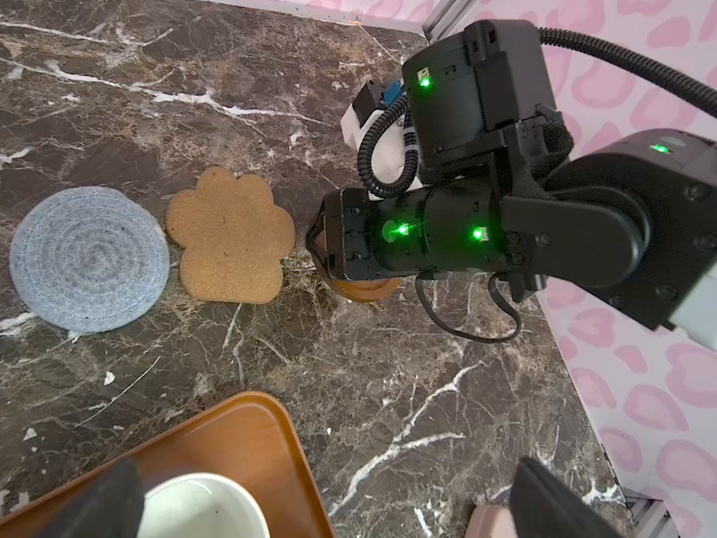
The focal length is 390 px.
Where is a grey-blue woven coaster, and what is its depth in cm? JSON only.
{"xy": [89, 249], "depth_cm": 29.5}
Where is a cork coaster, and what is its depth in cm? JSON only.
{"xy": [223, 221], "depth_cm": 35.2}
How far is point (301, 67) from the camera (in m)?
0.467
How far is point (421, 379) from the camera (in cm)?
40.2
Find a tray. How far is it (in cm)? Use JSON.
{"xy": [239, 440], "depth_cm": 30.2}
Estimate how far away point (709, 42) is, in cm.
40.9
